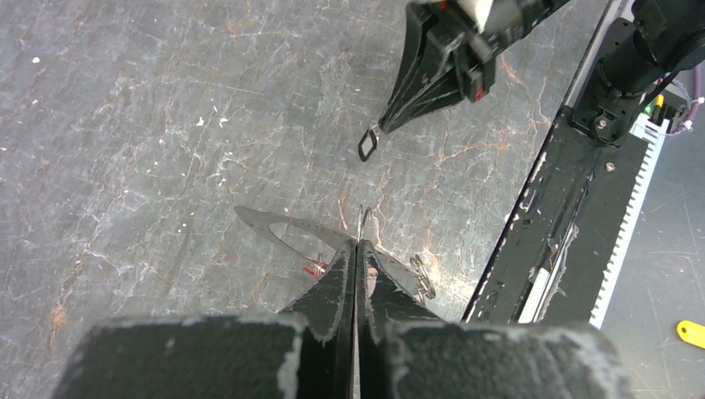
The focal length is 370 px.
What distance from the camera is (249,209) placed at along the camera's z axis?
391mm

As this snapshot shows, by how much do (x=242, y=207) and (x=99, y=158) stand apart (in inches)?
6.36

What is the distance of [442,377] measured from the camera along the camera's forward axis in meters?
0.030

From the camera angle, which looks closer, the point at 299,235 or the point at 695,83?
the point at 299,235

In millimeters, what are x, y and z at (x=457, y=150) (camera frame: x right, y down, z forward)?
(122, -57, 430)

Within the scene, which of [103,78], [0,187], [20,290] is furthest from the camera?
[103,78]

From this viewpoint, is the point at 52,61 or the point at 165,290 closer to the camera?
the point at 165,290

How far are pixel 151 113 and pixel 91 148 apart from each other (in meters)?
0.070

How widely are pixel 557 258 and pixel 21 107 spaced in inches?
23.74

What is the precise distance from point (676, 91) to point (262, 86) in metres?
0.537

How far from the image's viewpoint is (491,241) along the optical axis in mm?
399

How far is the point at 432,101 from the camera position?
0.342 meters

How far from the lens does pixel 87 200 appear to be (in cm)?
38.2

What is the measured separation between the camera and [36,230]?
1.214 ft

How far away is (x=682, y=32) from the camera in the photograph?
0.350m

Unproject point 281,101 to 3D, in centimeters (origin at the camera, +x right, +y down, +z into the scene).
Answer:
(-8.2, -11.3, 43.3)

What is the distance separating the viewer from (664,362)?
1.207ft

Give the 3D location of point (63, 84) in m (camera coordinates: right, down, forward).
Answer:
(-0.323, -0.129, 0.421)

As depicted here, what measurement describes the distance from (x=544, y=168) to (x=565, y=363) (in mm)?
453

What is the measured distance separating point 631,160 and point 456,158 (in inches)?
8.57

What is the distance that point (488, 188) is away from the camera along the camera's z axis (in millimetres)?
418

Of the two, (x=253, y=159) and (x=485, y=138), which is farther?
(x=485, y=138)

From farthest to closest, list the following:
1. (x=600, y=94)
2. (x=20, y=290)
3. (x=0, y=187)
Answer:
(x=600, y=94) > (x=0, y=187) > (x=20, y=290)
